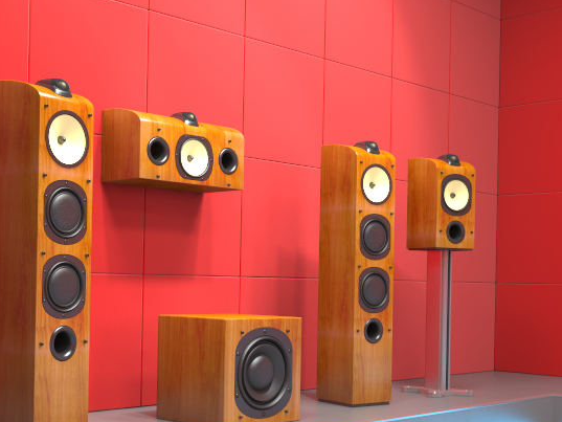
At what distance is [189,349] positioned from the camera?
10.1ft

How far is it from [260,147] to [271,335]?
3.62 ft

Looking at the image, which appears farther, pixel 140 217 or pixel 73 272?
pixel 140 217

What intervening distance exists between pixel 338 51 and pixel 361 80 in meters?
0.20

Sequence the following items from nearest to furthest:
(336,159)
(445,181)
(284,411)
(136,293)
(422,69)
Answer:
(284,411) → (136,293) → (336,159) → (445,181) → (422,69)

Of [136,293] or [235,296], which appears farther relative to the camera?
[235,296]

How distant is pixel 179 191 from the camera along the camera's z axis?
364 centimetres

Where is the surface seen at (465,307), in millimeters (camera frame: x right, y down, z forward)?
(1006, 526, 5046)

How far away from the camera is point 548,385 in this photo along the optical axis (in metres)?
4.49

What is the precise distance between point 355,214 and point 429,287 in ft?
2.34

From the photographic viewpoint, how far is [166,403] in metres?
3.14

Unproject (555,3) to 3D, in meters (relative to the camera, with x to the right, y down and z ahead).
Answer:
(1.49, -1.13, 5.16)

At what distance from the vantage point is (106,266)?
3377mm

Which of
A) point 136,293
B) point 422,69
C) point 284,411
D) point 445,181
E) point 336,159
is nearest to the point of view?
point 284,411

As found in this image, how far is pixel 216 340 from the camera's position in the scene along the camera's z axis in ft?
9.80

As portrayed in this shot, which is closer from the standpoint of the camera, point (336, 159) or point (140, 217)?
point (140, 217)

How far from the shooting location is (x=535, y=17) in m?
5.24

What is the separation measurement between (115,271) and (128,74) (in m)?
0.73

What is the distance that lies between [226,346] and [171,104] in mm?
1107

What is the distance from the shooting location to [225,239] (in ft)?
12.5

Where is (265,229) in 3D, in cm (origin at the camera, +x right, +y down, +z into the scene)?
(-7, 8, 397)

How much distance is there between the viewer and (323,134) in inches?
168

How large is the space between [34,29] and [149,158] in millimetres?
578
